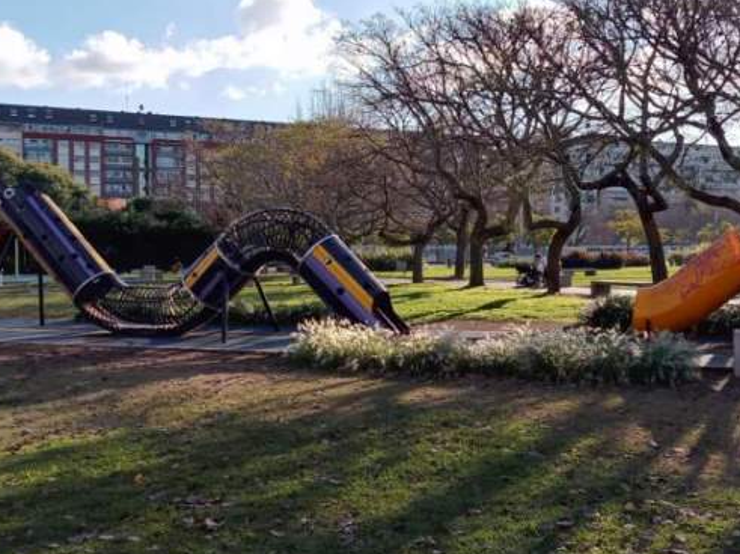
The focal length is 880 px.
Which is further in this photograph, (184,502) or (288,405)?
(288,405)

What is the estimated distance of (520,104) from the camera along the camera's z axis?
20834 mm

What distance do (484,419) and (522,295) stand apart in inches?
671

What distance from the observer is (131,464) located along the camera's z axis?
21.7 ft

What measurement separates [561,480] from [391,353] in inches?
197

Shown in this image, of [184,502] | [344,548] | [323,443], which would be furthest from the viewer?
[323,443]

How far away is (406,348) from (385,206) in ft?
71.5

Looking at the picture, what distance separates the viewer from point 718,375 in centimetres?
1085

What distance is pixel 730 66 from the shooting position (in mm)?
17317

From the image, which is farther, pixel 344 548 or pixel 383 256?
pixel 383 256

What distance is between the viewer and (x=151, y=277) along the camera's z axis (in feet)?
124

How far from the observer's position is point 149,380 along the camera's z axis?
10594 mm

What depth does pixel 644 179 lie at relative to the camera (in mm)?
21466

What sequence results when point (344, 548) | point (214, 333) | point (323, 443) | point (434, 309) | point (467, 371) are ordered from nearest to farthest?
point (344, 548), point (323, 443), point (467, 371), point (214, 333), point (434, 309)

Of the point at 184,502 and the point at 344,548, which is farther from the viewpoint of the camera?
the point at 184,502

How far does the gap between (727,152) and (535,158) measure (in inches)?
191

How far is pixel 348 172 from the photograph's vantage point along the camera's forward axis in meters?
31.2

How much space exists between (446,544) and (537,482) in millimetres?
1366

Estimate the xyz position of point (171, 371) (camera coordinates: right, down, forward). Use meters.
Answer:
(-2.55, 1.21, 11.41)

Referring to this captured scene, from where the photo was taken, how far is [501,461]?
21.6ft

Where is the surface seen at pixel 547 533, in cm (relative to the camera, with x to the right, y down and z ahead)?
(102, 148, 506)

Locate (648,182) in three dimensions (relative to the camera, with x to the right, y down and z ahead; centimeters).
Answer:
(682, -230, 2154)

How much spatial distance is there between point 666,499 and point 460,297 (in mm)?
18351
